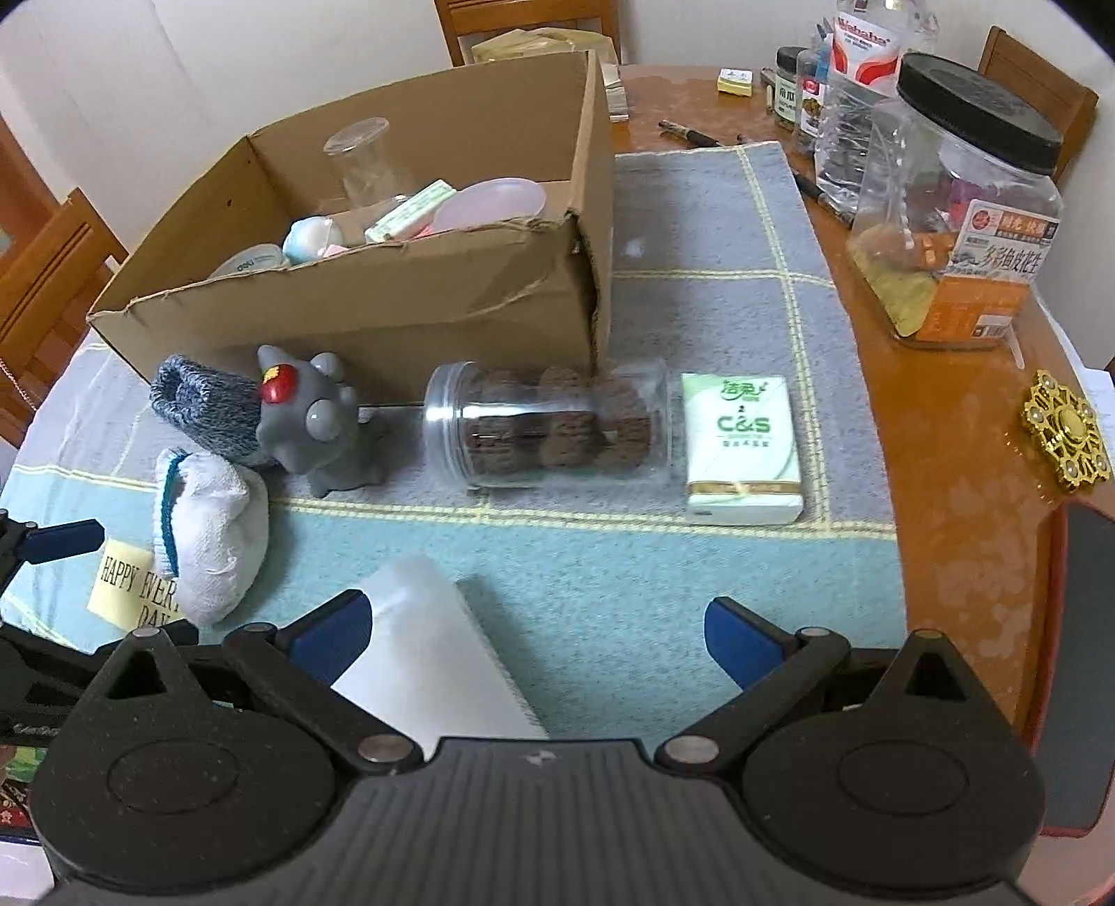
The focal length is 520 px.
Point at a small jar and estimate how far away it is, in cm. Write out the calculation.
Position in the image: (493, 426)
Endpoints: (423, 425), (669, 423)
Span in the image = sqrt((669 - 423)^2 + (425 - 423)^2) = 246 px
Real span: about 9.5 cm
Depth = focal length * real span / span in the image = 520 * 9.5 / 246 = 20.1 cm
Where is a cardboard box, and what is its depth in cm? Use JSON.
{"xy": [501, 294], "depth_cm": 17.4}
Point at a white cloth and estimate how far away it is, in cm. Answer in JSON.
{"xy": [214, 546], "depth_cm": 18.8}
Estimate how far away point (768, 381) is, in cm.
20.3
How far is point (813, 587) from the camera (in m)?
0.18
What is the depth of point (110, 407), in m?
0.32
